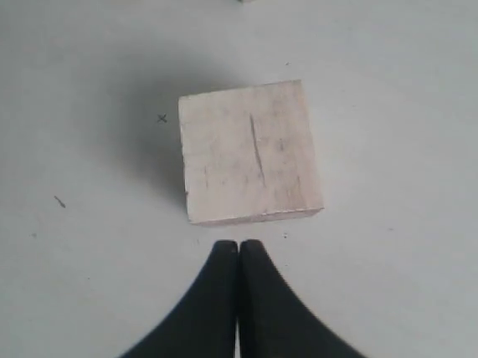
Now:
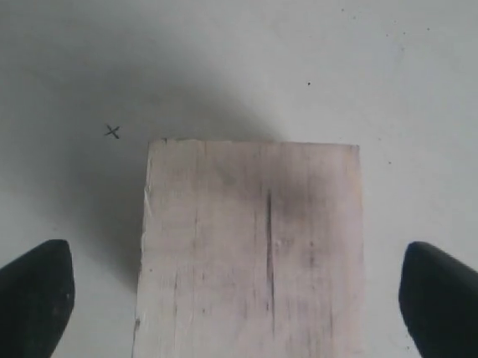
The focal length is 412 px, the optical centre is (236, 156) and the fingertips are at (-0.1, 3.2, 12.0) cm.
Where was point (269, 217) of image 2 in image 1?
[253, 128]
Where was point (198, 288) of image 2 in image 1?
[218, 171]
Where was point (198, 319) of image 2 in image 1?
[221, 187]
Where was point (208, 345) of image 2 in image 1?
[228, 200]
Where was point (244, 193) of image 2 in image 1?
[236, 117]
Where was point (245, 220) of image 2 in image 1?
[239, 131]
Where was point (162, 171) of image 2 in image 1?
[188, 113]
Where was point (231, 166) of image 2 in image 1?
[226, 104]
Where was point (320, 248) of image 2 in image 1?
[285, 140]
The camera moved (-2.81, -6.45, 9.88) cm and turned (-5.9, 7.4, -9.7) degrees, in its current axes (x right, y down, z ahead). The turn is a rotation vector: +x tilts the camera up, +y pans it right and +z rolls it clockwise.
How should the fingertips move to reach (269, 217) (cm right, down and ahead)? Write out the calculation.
Match in image 1: (253, 128)
Lens distortion: small
Corrected for the turn = (253, 128) rotated by (5.9, -7.4, 9.7) degrees = (208, 84)
Disparity in y = 84 − 217 = -133 px
Pixels from centre = 84 − 156 = -72 px
Depth = (focal length × move down − pixels from centre × move ahead) / disparity = (412 × (-6.45) − (-72) × 9.88) / (-133) = (-2657.4 − (-711.36)) / (-133) = -1946.04 / (-133) = 14.6 cm
Right of the camera = (x − centre x) × depth / focal length = (269 − 236) × 14.6 / 412 = 1.2 cm
Down from the camera = (y − centre y) × depth / focal length = (217 − 156) × 14.6 / 412 = 2.2 cm
From the fingertips = (right, down, depth) − fingertips = (1.2, 2.2, 14.6) − (-0.1, 3.2, 12.0) = (1.3, -1.0, 2.6) cm
Between the fingers? no
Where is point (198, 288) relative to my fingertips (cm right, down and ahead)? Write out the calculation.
Match in image 1: (218, 171)
Lens distortion: small
Corrected for the turn = (218, 171) rotated by (5.9, -7.4, 9.7) degrees = (166, 121)
Disparity in y = 121 − 288 = -167 px
Pixels from centre = 121 − 156 = -35 px
Depth = (focal length × move down − pixels from centre × move ahead) / disparity = (412 × (-6.45) − (-35) × 9.88) / (-167) = (-2657.4 − (-345.8)) / (-167) = -2311.6 / (-167) = 13.8 cm
Right of the camera = (x − centre x) × depth / focal length = (198 − 236) × 13.8 / 412 = -1.3 cm
Down from the camera = (y − centre y) × depth / focal length = (288 − 156) × 13.8 / 412 = 4.4 cm
From the fingertips = (right, down, depth) − fingertips = (-1.3, 4.4, 13.8) − (-0.1, 3.2, 12.0) = (-1.2, 1.2, 1.8) cm
Between the fingers? no
